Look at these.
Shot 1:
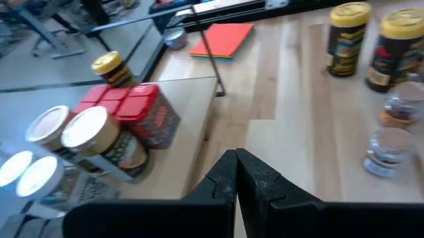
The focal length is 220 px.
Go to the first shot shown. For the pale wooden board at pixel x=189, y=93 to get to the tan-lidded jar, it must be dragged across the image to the left.
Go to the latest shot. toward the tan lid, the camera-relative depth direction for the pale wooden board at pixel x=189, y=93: closer
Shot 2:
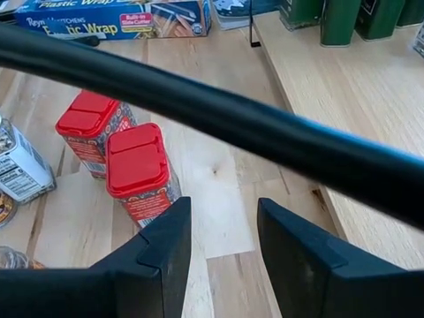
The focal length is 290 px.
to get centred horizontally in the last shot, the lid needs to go right.
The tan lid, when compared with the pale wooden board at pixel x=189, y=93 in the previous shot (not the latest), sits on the left.
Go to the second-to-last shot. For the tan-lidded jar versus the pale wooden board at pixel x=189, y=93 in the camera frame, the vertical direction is down.
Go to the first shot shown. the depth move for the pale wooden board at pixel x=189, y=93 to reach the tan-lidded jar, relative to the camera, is closer
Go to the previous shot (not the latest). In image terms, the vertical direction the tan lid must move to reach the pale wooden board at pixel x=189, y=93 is up.
